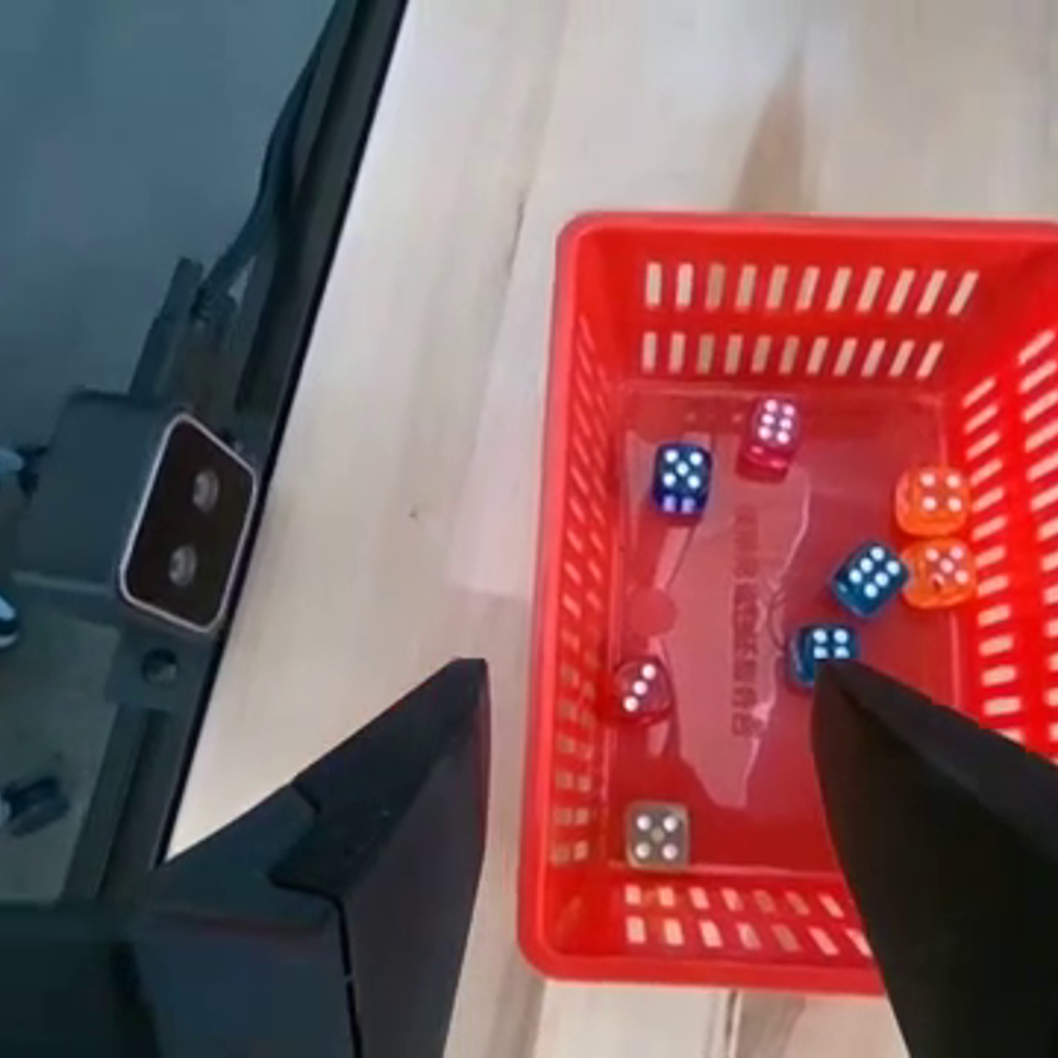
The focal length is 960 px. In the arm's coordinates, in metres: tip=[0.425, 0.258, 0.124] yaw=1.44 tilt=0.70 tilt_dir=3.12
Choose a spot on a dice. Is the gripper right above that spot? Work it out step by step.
Dice: at (683, 459)
Spot straight below the gripper: (670, 778)
Error right in the image ≈ 0.006 m
Error up in the image ≈ 0.074 m
Image right, in the arm's axes = (cos(yaw), sin(yaw)) = (cos(1.44), sin(1.44)) = (0.130, 0.991)
Image up, in the arm's axes = (-sin(yaw), cos(yaw)) = (-0.991, 0.130)
Move = error right × image right + error up × image up = 0.006 × (0.130, 0.991) + 0.074 × (-0.991, 0.130) = (-0.073, 0.016) m
New position = tip + move = (0.425, 0.258) + (-0.073, 0.016) = (0.352, 0.274) m
Distance to move = √((-0.073)² + 0.016²) = 0.075 m
Lined up (within 0.02 m)? 0.075 ≥ 0.02, so no
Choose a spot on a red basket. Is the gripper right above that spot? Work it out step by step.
Red basket: at (918, 324)
Spot straight below the gripper: (670, 778)
Error right in the image ≈ 0.063 m
Error up in the image ≈ 0.103 m
Image right, in the arm's axes = (cos(yaw), sin(yaw)) = (cos(1.44), sin(1.44)) = (0.130, 0.991)
Image up, in the arm's axes = (-sin(yaw), cos(yaw)) = (-0.991, 0.130)
Move = error right × image right + error up × image up = 0.063 × (0.130, 0.991) + 0.103 × (-0.991, 0.130) = (-0.094, 0.076) m
New position = tip + move = (0.425, 0.258) + (-0.094, 0.076) = (0.331, 0.334) m
Distance to move = √((-0.094)² + 0.076²) = 0.121 m
Lined up (within 0.02 m)? 0.121 ≥ 0.02, so no
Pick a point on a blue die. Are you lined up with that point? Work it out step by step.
Blue die: at (871, 577)
Spot straight below the gripper: (670, 778)
Error right in the image ≈ 0.050 m
Error up in the image ≈ 0.045 m
Image right, in the arm's axes = (cos(yaw), sin(yaw)) = (cos(1.44), sin(1.44)) = (0.130, 0.991)
Image up, in the arm's axes = (-sin(yaw), cos(yaw)) = (-0.991, 0.130)
Move = error right × image right + error up × image up = 0.050 × (0.130, 0.991) + 0.045 × (-0.991, 0.130) = (-0.038, 0.055) m
New position = tip + move = (0.425, 0.258) + (-0.038, 0.055) = (0.387, 0.313) m
Distance to move = √((-0.038)² + 0.055²) = 0.067 m
Lined up (within 0.02 m)? 0.067 ≥ 0.02, so no
